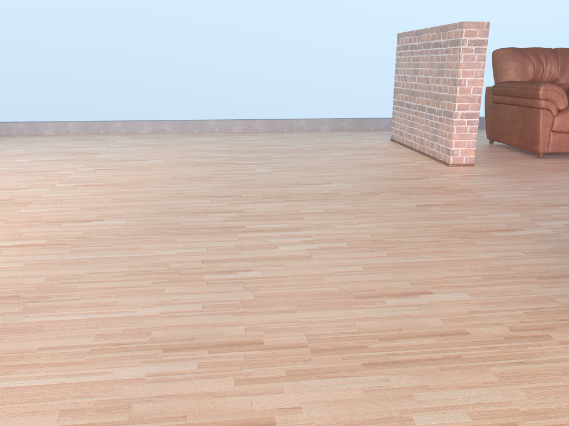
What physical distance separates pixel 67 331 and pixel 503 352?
1245mm

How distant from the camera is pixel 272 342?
140 centimetres

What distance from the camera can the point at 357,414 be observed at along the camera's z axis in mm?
1109

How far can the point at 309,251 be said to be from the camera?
208cm

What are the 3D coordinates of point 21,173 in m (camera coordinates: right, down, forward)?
(-1.89, -0.28, 3.54)

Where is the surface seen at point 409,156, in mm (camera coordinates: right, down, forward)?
(1078, -485, 4240)

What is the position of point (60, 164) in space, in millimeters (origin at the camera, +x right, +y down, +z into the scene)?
(-1766, -383, 3881)

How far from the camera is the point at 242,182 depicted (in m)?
3.31

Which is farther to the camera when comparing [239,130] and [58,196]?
[239,130]

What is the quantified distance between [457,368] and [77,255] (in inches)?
59.7

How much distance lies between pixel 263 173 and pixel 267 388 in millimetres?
2487

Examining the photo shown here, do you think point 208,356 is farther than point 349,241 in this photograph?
No

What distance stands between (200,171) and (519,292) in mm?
2466

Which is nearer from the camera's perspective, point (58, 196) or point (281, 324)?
point (281, 324)

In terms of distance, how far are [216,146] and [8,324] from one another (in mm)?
3392

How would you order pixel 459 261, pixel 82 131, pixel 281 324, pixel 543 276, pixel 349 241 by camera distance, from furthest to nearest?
1. pixel 82 131
2. pixel 349 241
3. pixel 459 261
4. pixel 543 276
5. pixel 281 324

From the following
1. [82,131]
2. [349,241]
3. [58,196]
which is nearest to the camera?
[349,241]

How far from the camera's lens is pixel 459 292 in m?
1.71

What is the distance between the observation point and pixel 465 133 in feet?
12.4

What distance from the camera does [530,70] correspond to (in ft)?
15.0

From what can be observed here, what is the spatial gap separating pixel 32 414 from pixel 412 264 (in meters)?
1.39

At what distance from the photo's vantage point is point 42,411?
3.67 ft

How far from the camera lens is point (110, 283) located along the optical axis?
1774 mm
